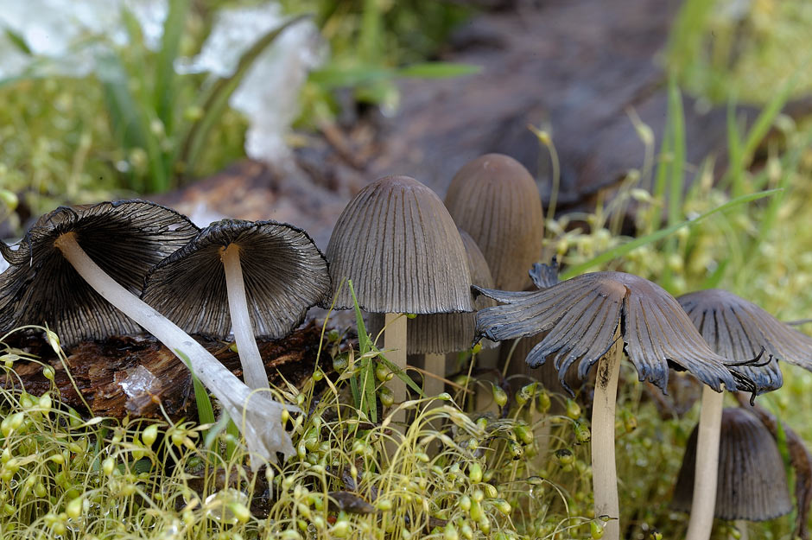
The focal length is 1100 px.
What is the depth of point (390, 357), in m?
0.17
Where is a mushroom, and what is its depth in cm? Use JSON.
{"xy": [399, 257], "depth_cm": 15.2}
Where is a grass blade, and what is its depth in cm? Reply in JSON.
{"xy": [661, 234], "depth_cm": 17.7}
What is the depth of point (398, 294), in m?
0.15
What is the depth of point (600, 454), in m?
0.16
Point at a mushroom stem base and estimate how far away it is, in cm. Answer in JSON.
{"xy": [197, 357], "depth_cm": 15.3}
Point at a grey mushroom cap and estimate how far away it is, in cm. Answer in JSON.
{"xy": [598, 321], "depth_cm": 14.7}
